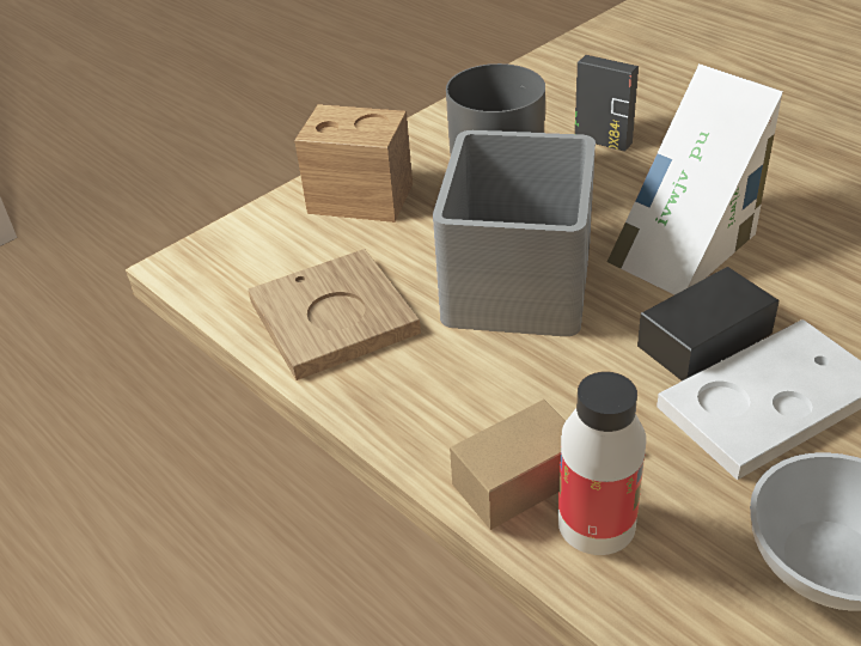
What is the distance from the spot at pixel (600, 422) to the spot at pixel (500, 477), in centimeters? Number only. 8
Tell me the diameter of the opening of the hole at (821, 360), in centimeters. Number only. 1
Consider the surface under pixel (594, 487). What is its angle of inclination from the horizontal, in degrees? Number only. 90
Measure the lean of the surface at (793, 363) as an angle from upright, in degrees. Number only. 90
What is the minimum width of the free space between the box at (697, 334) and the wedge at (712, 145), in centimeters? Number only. 2
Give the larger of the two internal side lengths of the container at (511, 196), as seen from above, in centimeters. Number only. 11
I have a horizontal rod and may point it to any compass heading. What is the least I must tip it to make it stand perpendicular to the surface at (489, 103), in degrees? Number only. 1
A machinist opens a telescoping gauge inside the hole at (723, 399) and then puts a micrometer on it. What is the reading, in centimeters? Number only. 3
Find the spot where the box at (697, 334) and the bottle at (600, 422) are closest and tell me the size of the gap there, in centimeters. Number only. 11
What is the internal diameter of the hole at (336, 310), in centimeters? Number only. 4
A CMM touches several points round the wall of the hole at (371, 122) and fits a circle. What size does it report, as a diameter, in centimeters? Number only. 3
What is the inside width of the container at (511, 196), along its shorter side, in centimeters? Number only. 9
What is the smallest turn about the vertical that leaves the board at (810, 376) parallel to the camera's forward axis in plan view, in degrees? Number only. 62
